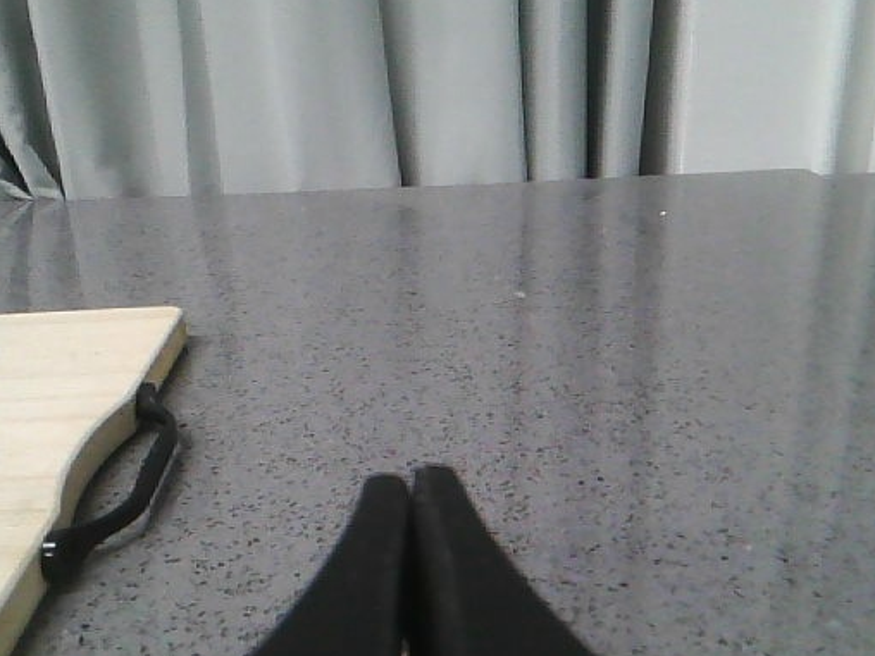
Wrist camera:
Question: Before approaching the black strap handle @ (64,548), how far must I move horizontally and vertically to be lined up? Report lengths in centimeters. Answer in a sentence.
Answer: Relative to where the gripper currently aims, the black strap handle @ (64,548) lies 10.5 cm to the left and 8.8 cm down.

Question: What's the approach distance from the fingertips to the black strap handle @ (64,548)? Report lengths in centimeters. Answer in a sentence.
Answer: Depth-wise, along the approach, the black strap handle @ (64,548) lies in front of the fingers by 11.6 cm.

